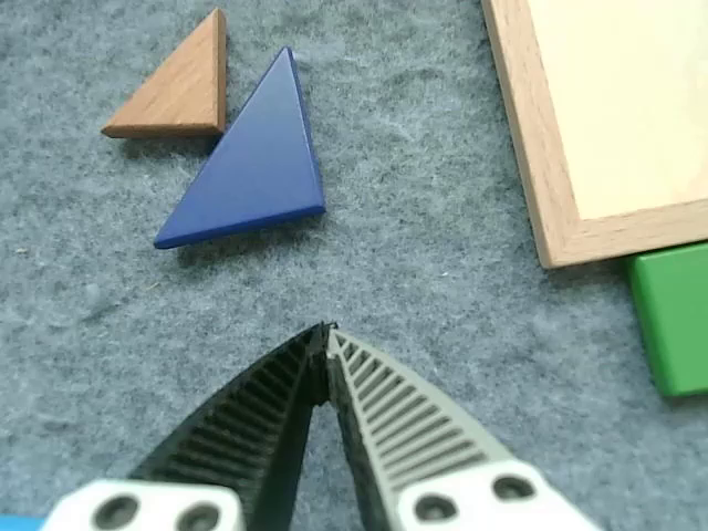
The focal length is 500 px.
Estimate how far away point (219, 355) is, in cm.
14.0
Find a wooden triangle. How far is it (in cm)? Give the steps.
Pixel: (183, 94)
Edge pixels: (158, 68), (223, 130)
Size in pixels = √((223 - 158)² + (130 - 68)²) = 90 px
Physical size ≈ 2.5 cm
Depth = focal length × physical size / size in pixels = 500 × 2.5 / 90 = 13.9 cm
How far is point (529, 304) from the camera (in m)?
0.13
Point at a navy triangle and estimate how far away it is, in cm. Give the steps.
Pixel: (259, 166)
Edge pixels: (217, 144), (319, 213)
Size in pixels = √((319 - 217)² + (213 - 144)²) = 123 px
Physical size ≈ 3.4 cm
Depth = focal length × physical size / size in pixels = 500 × 3.4 / 123 = 13.8 cm
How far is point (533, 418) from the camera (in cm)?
13.0
